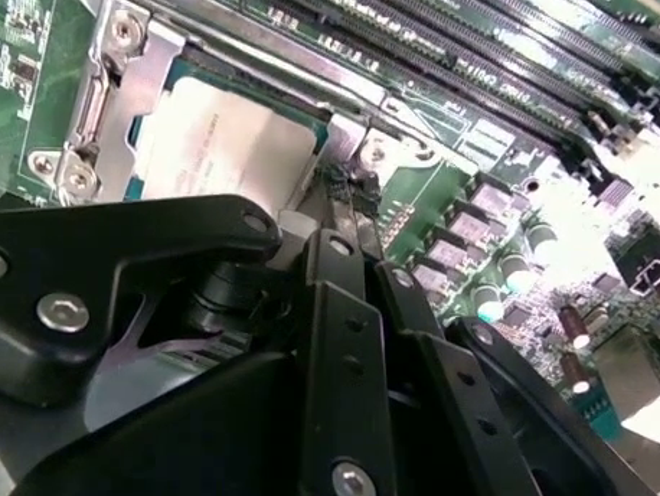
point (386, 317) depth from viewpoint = 111 mm
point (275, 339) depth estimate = 98 mm
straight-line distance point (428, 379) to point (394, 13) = 85 mm
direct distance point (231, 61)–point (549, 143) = 83 mm
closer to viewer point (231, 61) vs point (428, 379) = Point (428, 379)
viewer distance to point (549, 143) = 149 mm
